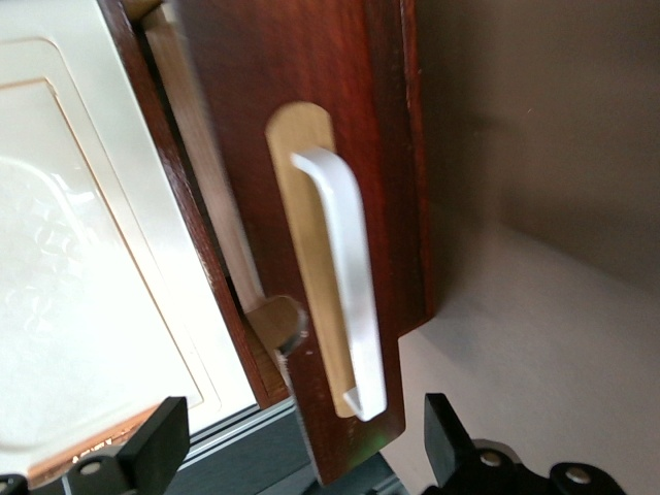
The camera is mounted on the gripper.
From the camera, how far is the white bar handle located at (x=344, y=258)?
0.183 m
From the camera, how far is the spot at pixel (x=637, y=403)?
0.253 m
From the camera, how far is the spot at pixel (x=365, y=192)?
0.208 m
From the camera, how far is the spot at pixel (x=405, y=120)?
0.332 m
